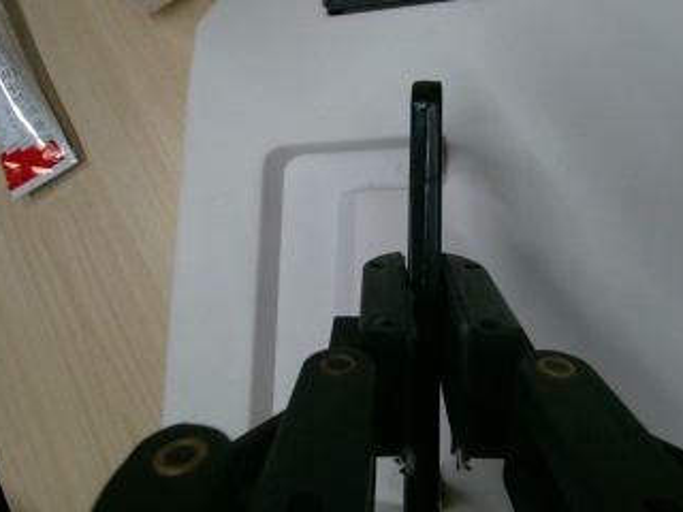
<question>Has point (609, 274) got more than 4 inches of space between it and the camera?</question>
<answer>yes</answer>
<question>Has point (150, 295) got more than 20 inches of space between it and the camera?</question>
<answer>no</answer>
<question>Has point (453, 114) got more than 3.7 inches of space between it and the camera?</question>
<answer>yes</answer>
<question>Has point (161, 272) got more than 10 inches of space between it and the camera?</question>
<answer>no</answer>
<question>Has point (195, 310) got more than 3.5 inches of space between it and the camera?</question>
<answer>yes</answer>
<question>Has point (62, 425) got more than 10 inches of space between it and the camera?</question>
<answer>no</answer>
